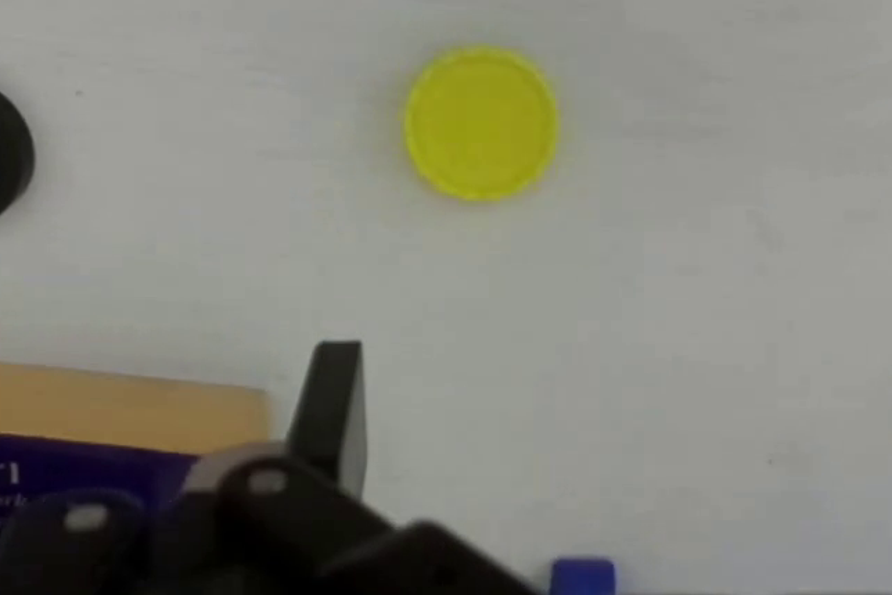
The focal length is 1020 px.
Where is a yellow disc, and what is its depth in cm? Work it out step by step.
Pixel: (478, 122)
Opposite edges: (481, 47), (481, 200)
Span in the image = 200 - 47 = 153 px
Real span ≈ 3.2 cm
Depth = focal length * real span / span in the image = 1020 * 3.2 / 153 = 21.3 cm
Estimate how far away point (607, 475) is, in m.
0.25
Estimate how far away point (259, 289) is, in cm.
22.7
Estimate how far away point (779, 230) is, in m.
0.22
